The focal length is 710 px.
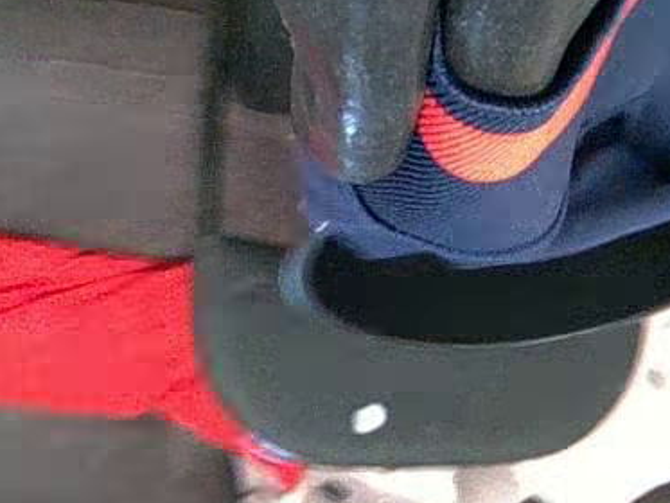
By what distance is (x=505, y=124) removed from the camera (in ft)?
0.242

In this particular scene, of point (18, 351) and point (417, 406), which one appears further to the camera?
point (18, 351)

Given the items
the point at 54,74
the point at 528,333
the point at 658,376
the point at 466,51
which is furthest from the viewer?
the point at 658,376

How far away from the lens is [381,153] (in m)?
0.080

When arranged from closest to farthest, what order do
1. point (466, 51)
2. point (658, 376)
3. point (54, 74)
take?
1. point (466, 51)
2. point (54, 74)
3. point (658, 376)

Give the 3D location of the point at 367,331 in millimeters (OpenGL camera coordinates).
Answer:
(25, -59, -543)

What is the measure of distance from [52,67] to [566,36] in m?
0.757

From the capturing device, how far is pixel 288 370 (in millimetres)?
588

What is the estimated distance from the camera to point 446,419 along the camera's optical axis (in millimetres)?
620

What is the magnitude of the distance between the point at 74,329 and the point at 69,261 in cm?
8.4

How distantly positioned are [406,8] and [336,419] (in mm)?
561

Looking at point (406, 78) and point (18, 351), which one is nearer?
point (406, 78)

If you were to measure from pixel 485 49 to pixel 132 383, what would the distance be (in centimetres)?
94.8

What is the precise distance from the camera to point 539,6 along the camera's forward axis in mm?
59

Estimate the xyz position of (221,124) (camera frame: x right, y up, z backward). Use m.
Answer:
(-0.094, 0.107, -0.604)

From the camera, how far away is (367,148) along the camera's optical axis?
0.255 ft

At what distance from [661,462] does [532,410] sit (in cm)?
48.7

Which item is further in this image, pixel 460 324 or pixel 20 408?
pixel 20 408

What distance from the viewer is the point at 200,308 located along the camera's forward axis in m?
0.579

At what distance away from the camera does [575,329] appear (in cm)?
55.7

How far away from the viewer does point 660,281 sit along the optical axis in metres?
0.516

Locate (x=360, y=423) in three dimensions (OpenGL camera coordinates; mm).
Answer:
(22, -140, -602)

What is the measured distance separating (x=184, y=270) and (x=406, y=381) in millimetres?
352
